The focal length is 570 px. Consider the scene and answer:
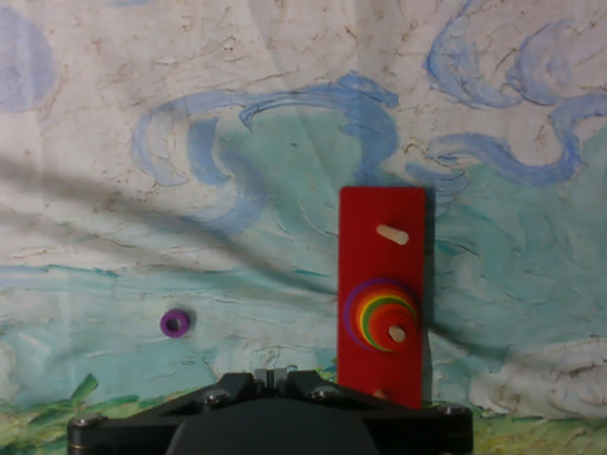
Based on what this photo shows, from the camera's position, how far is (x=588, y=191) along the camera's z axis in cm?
40.9

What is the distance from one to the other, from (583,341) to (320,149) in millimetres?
233

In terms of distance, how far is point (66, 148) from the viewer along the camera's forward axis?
0.389 metres

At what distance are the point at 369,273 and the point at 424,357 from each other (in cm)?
7.5

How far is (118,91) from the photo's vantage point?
1.268 feet

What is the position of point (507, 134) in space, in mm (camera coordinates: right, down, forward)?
(141, -64, 402)

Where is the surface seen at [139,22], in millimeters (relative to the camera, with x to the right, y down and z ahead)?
(-111, -139, 383)

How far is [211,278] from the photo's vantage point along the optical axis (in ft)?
1.318

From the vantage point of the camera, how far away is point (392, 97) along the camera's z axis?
396mm

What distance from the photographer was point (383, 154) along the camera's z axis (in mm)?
399

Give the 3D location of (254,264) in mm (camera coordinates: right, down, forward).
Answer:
(-34, 26, 402)

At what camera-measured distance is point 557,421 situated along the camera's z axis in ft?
1.386

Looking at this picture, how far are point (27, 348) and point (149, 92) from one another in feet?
0.658

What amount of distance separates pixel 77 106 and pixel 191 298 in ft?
0.506

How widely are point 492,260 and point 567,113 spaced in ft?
0.372

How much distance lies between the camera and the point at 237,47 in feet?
1.272

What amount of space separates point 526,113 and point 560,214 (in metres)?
0.075

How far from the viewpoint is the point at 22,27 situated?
38.0 centimetres
